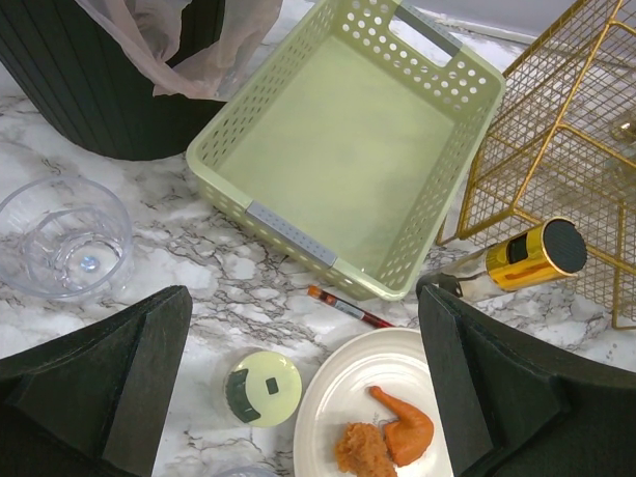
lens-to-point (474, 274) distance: 35 cm
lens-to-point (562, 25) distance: 39 cm
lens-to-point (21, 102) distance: 37 cm
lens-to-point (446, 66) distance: 46 cm
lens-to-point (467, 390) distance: 10 cm
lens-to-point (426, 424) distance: 36 cm
